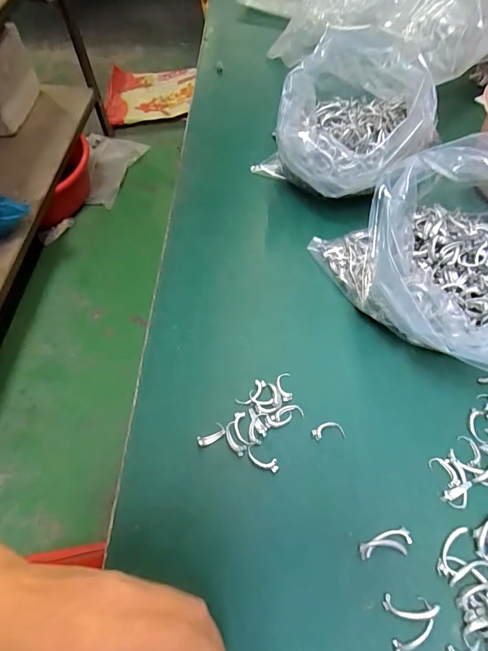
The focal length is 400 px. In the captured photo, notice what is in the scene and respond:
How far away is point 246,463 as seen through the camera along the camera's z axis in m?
0.27

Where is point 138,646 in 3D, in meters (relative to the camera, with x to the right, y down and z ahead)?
(-0.043, 0.131, 0.162)

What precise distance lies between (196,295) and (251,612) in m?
0.23

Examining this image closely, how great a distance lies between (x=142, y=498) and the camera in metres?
0.25

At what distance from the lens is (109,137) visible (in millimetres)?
1466

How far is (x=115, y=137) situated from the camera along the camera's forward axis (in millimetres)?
1482

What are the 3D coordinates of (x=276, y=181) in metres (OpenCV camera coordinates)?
(0.034, -0.149, 0.414)

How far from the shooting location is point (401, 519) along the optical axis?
0.821 ft

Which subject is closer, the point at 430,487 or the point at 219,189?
the point at 430,487

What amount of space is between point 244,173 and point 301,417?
266 millimetres

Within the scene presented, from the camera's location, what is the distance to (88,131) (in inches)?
56.41

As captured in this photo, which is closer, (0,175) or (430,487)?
(430,487)

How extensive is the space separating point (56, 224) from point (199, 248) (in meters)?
1.12

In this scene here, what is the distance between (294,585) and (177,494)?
0.290 ft

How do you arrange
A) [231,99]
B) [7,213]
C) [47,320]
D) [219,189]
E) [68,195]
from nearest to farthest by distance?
[219,189]
[231,99]
[7,213]
[47,320]
[68,195]

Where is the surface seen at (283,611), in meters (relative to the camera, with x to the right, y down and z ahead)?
(0.022, 0.163, 0.227)

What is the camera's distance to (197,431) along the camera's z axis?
0.27 m

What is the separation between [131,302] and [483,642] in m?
1.07

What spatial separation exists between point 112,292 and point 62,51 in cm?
127.1

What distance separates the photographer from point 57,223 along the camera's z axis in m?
1.30

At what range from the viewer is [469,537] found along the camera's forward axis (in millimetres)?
243

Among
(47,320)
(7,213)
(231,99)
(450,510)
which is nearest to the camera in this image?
(450,510)

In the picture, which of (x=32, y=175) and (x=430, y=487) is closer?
(x=430, y=487)
